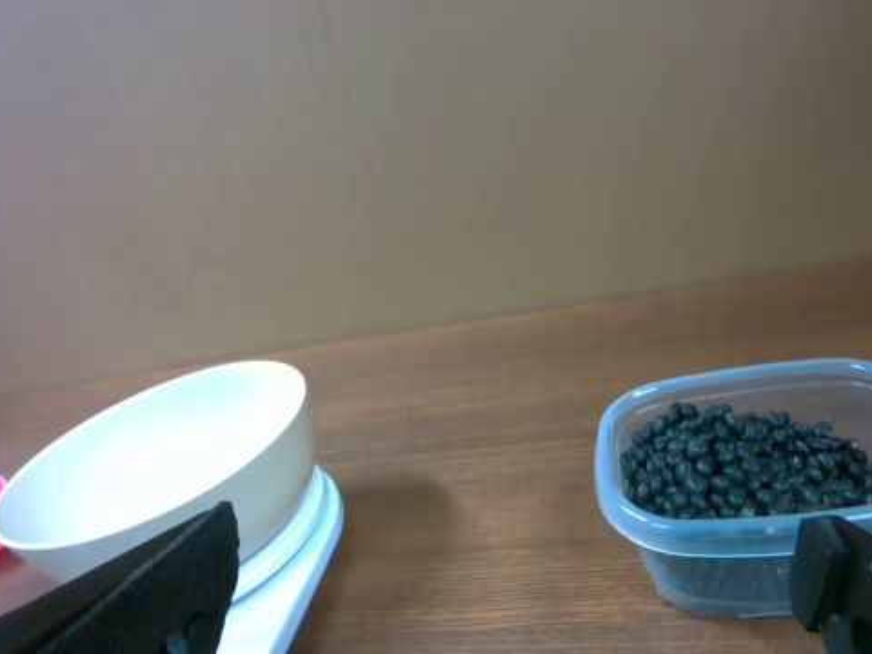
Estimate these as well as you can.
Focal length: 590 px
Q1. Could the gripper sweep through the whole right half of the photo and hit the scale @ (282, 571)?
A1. no

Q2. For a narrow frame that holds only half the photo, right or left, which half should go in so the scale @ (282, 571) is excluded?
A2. right

